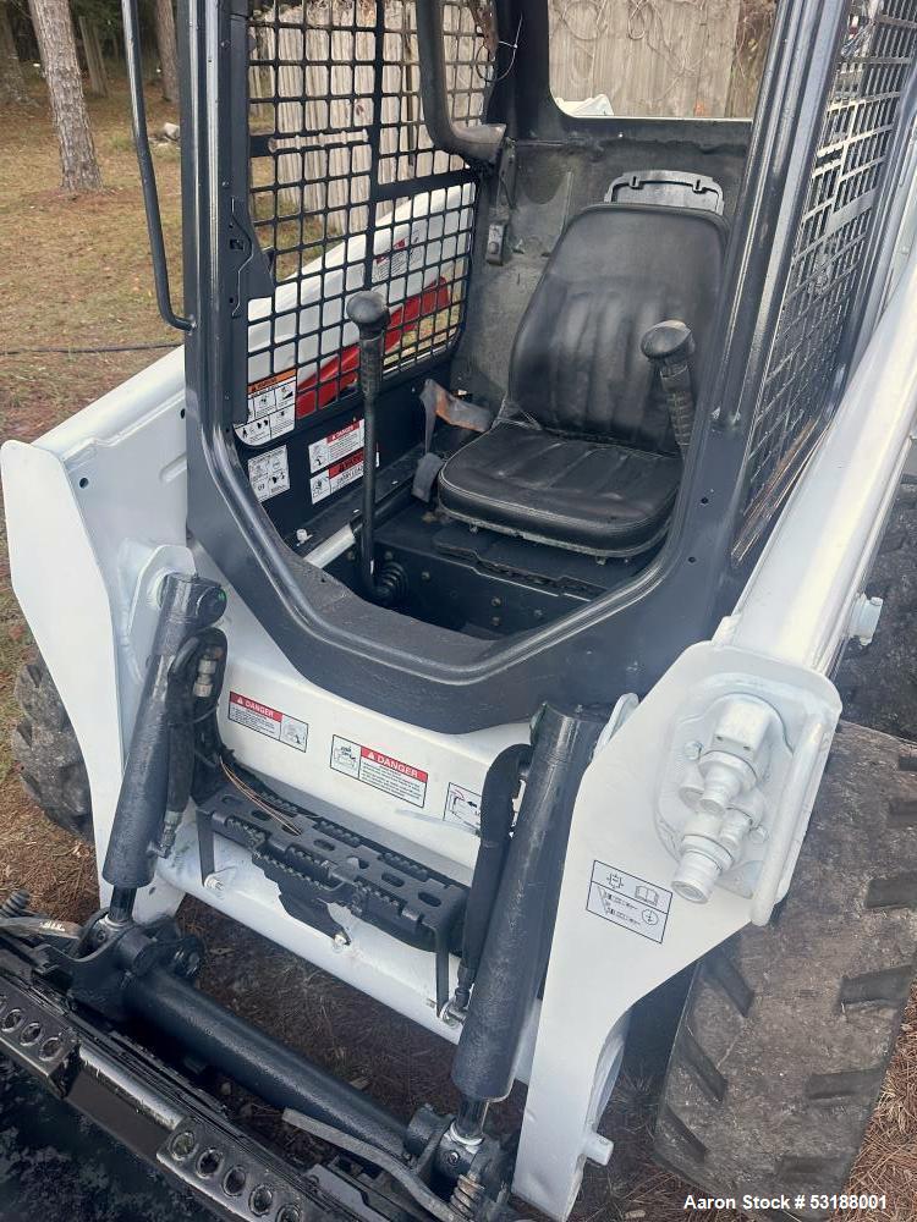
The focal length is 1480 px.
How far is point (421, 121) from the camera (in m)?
2.666
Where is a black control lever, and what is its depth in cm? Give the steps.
Position in the image: (369, 387)
Endpoints: (367, 292), (374, 600)
Size in the image = √((374 − 367)² + (600 − 292)²) = 308 px
Real size ≈ 50.0 cm
Distance = focal length × real size / size in the image = 1480 × 50.0 / 308 = 240.3 cm
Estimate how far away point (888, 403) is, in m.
2.349
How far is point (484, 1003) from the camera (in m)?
2.036
